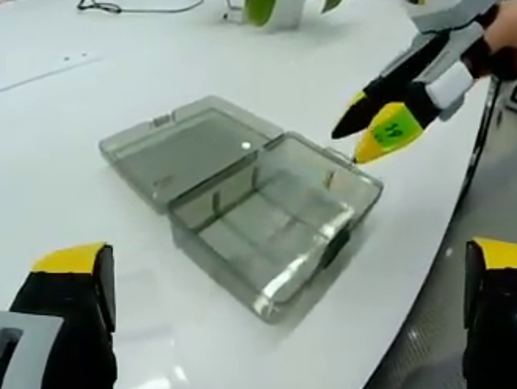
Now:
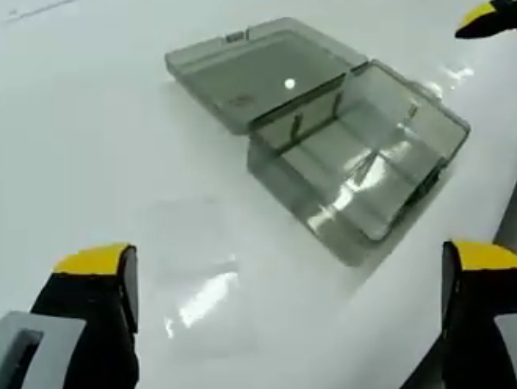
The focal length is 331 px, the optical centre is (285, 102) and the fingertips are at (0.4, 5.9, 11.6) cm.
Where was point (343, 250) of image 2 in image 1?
[264, 311]
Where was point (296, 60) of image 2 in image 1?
[221, 137]
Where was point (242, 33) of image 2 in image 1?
[168, 116]
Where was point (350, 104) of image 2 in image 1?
[269, 175]
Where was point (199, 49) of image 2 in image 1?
[130, 134]
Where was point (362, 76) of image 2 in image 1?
[277, 149]
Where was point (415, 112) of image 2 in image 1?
[332, 177]
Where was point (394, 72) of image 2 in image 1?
[309, 142]
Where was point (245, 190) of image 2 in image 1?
[172, 263]
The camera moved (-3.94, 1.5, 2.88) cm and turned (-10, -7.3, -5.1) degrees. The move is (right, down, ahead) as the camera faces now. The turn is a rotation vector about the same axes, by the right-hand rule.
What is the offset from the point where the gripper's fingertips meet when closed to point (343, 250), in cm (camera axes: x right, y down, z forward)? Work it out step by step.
In image 1: (264, 311)
Lens distortion: too large to triangulate
Estimated depth: about 20.2 cm
Right of the camera: about 3.9 cm
Down from the camera: about 9.9 cm
From the fingertips = (right, down, depth) - fingertips = (3.9, 9.9, 20.2) - (0.4, 5.9, 11.6) = (3.5, 4.0, 8.6) cm
Would closing now pinch that exact spot? no
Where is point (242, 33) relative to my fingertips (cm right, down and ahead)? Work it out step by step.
In image 1: (168, 116)
Lens distortion: too large to triangulate
Estimated depth: about 33.5 cm
Right of the camera: about -4.5 cm
Down from the camera: about -7.1 cm
From the fingertips = (right, down, depth) - fingertips = (-4.5, -7.1, 33.5) - (0.4, 5.9, 11.6) = (-4.9, -13.0, 21.9) cm
Would closing now pinch that exact spot? no
